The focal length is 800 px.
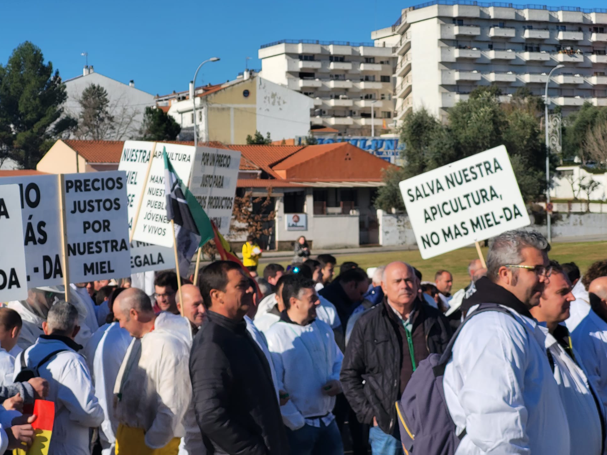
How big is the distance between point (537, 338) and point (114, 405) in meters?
3.08

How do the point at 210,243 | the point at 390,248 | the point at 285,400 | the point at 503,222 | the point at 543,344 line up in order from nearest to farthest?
the point at 543,344 → the point at 285,400 → the point at 503,222 → the point at 210,243 → the point at 390,248

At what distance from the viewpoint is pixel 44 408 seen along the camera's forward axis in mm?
4249

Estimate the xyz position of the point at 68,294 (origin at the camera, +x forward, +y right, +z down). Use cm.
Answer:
(653, -191, 55)

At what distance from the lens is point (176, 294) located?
7505 mm

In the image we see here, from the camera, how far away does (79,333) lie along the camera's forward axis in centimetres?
725

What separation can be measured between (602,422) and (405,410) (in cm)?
103

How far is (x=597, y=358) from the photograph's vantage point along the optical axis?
4768mm

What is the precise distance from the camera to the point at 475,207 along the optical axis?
744cm

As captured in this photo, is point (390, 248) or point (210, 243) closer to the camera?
point (210, 243)

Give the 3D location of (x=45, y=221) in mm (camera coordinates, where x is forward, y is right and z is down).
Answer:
(6942, -2234, -55)

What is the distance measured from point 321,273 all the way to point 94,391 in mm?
6015

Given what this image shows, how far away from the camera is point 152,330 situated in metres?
5.35

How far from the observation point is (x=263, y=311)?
7.83m

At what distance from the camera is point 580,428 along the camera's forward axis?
12.6 feet

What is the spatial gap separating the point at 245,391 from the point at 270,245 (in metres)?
44.3

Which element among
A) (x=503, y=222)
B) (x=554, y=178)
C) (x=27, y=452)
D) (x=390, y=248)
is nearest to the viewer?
(x=27, y=452)

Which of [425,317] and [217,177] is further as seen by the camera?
[217,177]

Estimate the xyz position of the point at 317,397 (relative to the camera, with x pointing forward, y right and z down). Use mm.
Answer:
(5956, 104, 1259)

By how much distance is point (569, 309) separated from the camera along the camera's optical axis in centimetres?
477

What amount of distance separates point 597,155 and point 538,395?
209 ft

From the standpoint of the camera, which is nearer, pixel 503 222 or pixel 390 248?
pixel 503 222

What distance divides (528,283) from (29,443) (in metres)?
2.68
